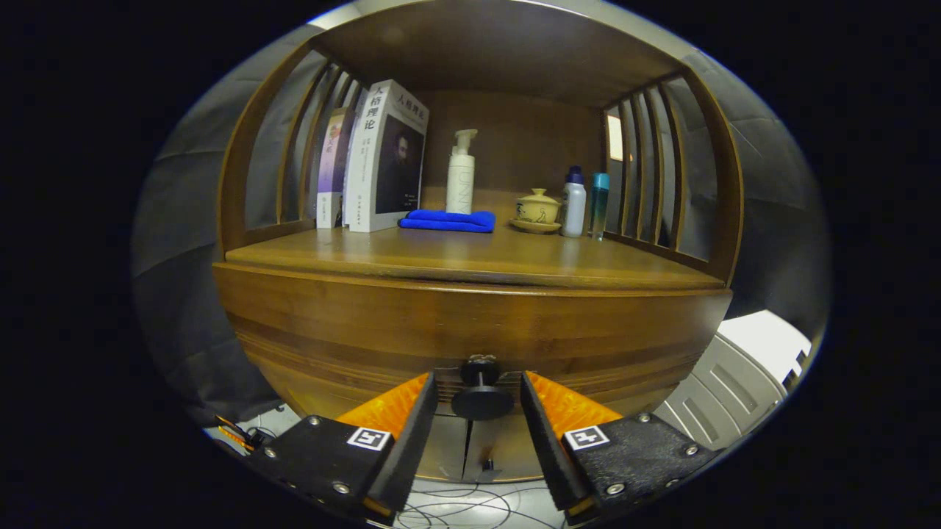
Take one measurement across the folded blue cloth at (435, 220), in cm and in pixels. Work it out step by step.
True span: about 13.9 cm
Endpoints: (400, 220), (495, 222)
Span in the image = sqrt((495 - 400)^2 + (222 - 220)^2) = 95 px
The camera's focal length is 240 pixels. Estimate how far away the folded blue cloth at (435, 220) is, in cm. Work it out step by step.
Depth = focal length * true span / span in the image = 240 * 13.9 / 95 = 35.1 cm
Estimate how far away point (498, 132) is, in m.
0.41
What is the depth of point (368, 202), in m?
0.27
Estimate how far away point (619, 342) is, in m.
0.15
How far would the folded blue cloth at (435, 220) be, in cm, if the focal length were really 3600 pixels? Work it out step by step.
Depth = focal length * true span / span in the image = 3600 * 13.9 / 95 = 526.7 cm
